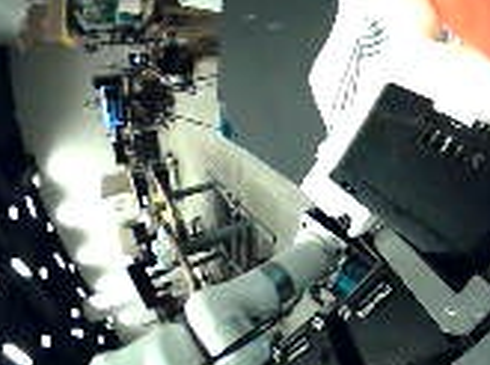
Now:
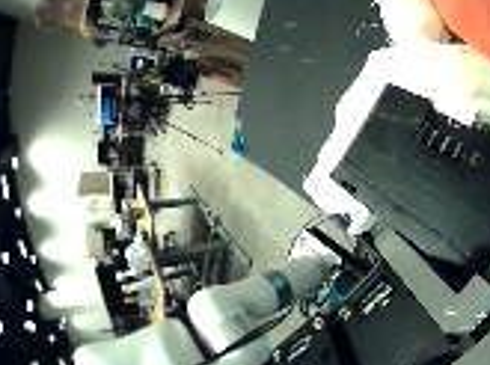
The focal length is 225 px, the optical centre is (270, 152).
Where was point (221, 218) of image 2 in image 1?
[240, 198]
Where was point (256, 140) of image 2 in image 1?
[241, 124]
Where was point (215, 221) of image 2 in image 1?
[235, 203]
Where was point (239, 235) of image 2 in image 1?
[260, 212]
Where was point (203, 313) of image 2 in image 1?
[198, 317]
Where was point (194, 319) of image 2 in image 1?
[191, 322]
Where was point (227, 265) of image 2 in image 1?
[252, 243]
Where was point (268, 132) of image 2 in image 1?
[250, 113]
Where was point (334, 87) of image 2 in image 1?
[306, 52]
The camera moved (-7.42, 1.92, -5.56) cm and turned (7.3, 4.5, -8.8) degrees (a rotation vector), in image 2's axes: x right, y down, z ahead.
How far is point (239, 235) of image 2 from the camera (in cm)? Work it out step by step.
Same point in image 1: (260, 212)
Lens distortion: small
With the camera's turn undone = (260, 212) rotated by (-7.3, -4.5, 8.8) degrees = (230, 241)
Shift in x = 230 - 239 = -9 px, too small to triangulate
Depth ~ 202.5 cm
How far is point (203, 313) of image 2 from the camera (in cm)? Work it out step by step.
Same point in image 1: (198, 317)
Lens distortion: too large to triangulate
Depth ~ 32.3 cm
